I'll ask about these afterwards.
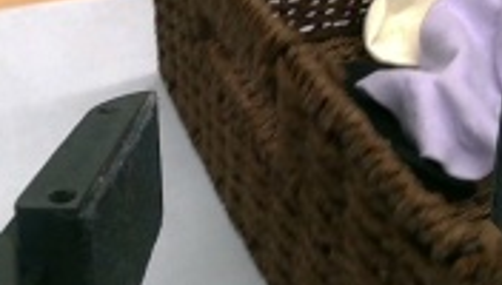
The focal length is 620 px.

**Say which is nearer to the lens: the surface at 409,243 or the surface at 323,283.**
the surface at 409,243

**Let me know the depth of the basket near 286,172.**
8.4 inches

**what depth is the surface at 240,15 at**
8.7 inches

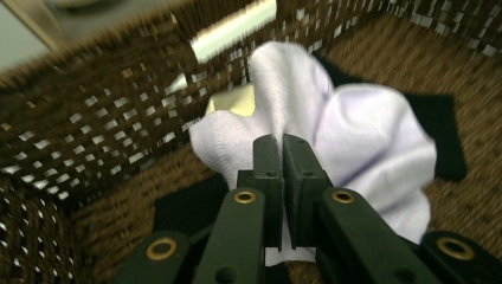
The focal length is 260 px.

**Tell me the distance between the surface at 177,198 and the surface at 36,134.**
3.9 inches

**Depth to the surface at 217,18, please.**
6.9 inches

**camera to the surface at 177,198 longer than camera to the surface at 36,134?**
yes

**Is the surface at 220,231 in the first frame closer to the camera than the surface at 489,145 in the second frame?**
no

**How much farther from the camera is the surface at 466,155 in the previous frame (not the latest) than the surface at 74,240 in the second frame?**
3.9 inches

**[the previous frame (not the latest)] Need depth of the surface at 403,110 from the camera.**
12.2 inches

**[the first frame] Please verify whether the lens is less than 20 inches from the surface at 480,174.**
yes

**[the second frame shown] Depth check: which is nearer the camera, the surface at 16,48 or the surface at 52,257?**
the surface at 52,257

